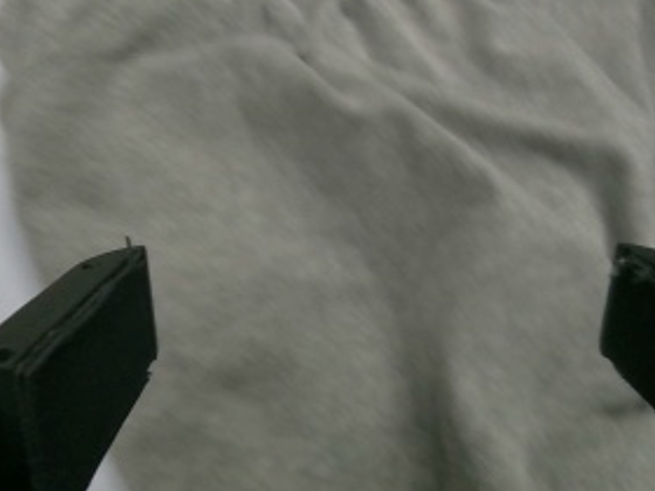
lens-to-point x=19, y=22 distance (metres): 0.220
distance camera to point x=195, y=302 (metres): 0.181
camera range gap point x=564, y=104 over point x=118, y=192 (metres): 0.071
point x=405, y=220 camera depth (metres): 0.213
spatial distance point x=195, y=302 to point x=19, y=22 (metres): 0.154
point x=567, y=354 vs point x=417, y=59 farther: point x=417, y=59
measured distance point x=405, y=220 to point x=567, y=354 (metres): 0.082
